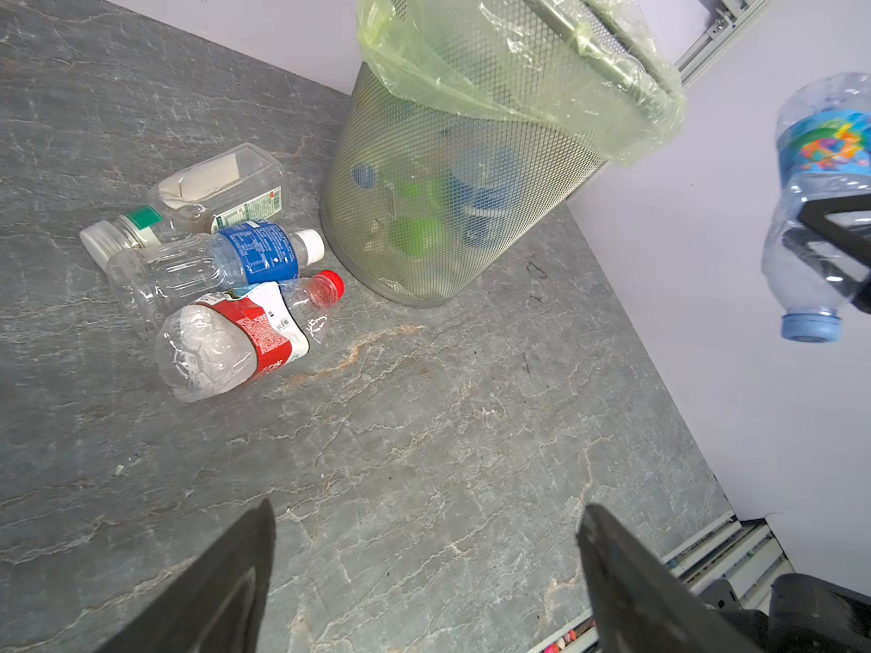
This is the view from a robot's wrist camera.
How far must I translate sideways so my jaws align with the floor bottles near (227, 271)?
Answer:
0.141 m to the left
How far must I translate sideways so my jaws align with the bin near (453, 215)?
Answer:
0.036 m to the right
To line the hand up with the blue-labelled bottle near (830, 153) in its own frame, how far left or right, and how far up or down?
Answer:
0.304 m to the right, 0.070 m up
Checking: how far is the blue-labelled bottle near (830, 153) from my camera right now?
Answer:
0.267 m
